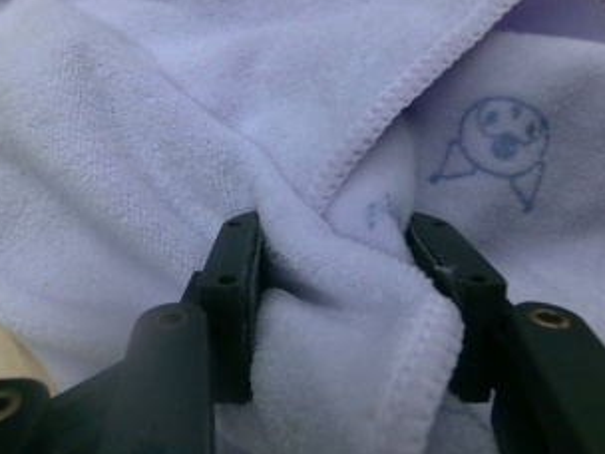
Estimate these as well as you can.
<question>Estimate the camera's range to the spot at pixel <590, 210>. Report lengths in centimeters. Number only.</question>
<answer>11.7</answer>
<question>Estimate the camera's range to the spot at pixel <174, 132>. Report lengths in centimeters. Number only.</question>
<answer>11.4</answer>
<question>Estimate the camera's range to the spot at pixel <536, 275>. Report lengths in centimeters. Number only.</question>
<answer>12.3</answer>
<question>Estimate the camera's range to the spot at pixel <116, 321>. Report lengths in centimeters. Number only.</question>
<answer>11.1</answer>
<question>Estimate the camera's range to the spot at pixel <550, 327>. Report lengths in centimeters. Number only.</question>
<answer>6.8</answer>
